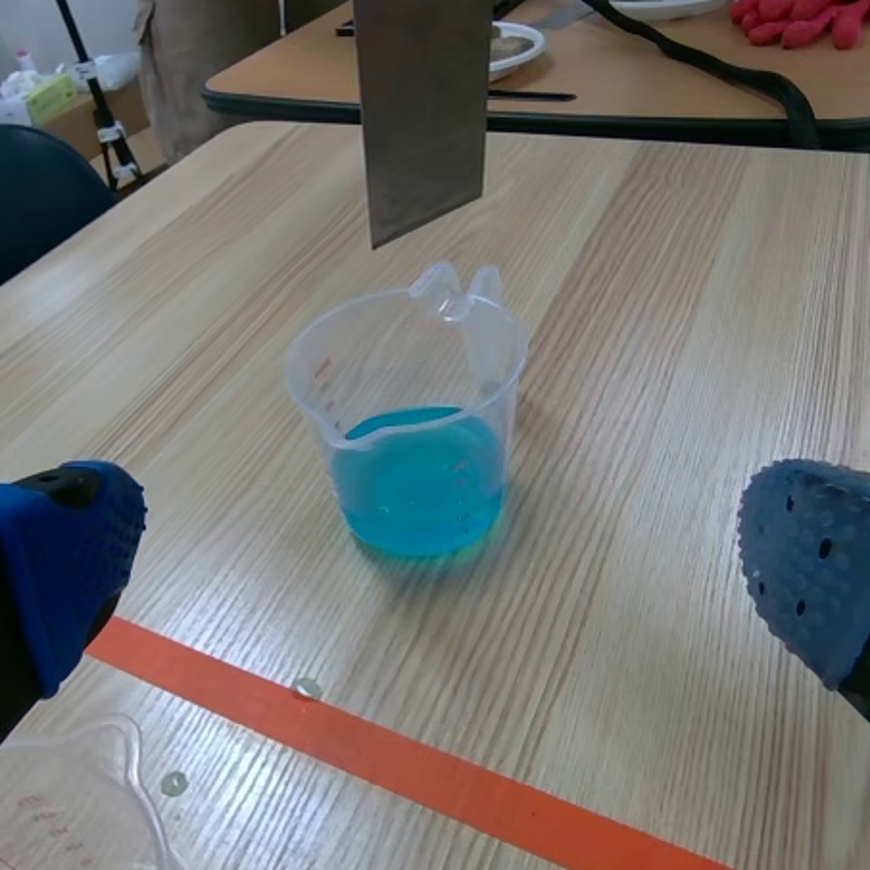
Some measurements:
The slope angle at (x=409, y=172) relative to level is 85 deg.
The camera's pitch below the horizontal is 42 deg.
